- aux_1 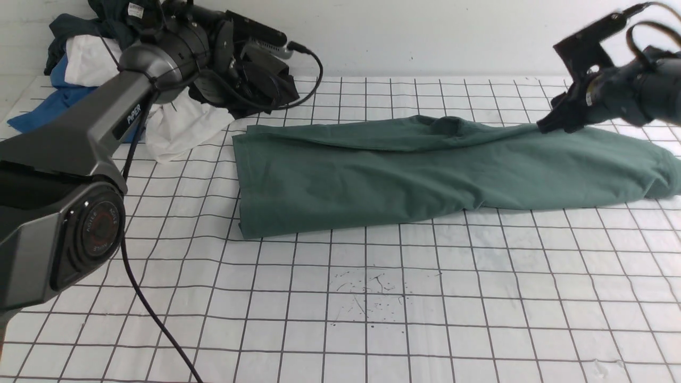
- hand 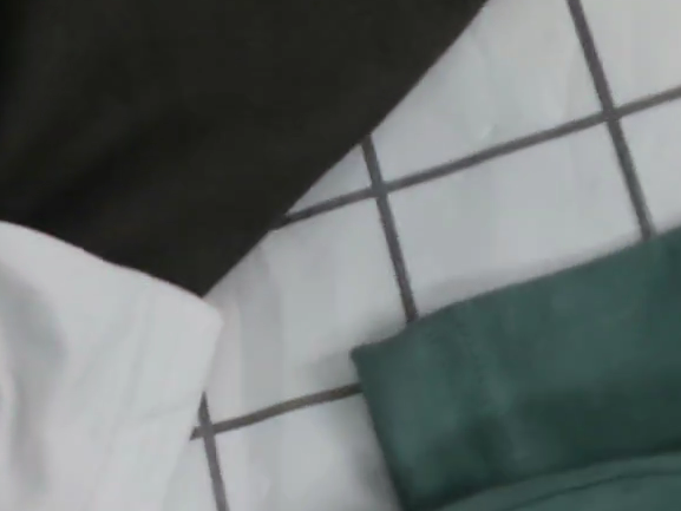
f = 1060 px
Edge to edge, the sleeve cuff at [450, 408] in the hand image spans 0.9 in.
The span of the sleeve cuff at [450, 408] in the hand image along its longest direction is 1.3 in.
